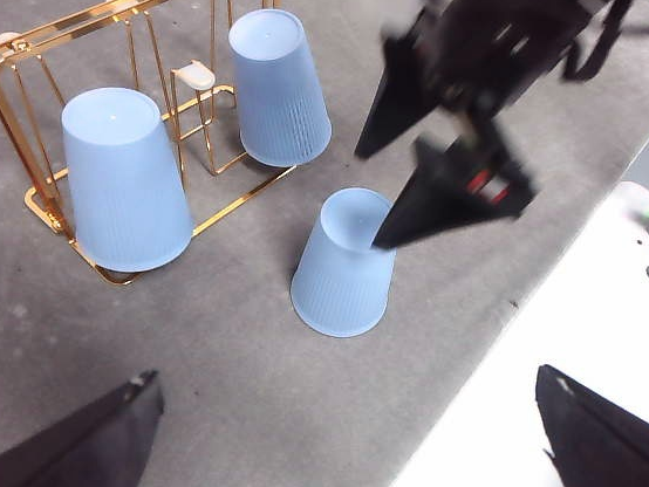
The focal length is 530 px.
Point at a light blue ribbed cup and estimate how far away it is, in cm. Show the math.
Position in the image: (134, 220)
Edge pixels: (114, 88), (139, 270)
Size in the image = √((139 − 114)² + (270 − 88)²) = 184 px
Real size ≈ 12.7 cm
Distance = focal length × real size / size in the image = 530 × 12.7 / 184 = 36.6 cm
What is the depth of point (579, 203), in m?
0.566
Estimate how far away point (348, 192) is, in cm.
35.5
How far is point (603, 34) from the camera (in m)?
0.281
